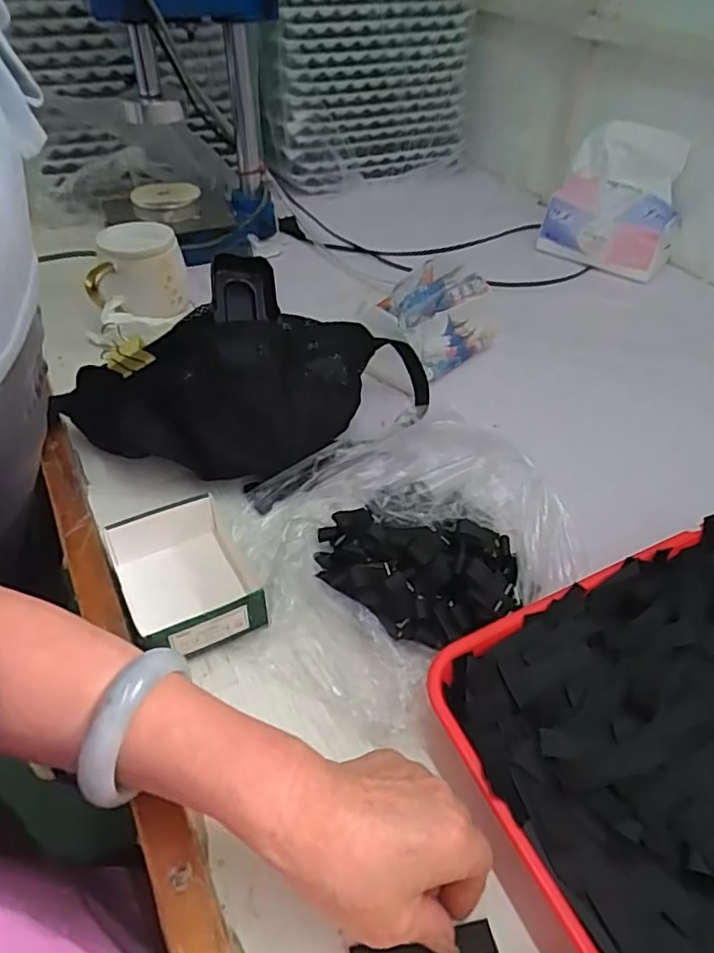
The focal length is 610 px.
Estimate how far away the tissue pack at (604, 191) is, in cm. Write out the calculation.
Edge pixels: (643, 124), (596, 268)
Actual size ≈ 19.3 cm
Size in the image = √((643 - 596)² + (268 - 124)²) = 151 px
Depth = focal length · actual size / size in the image = 610 · 19.3 / 151 = 78.0 cm
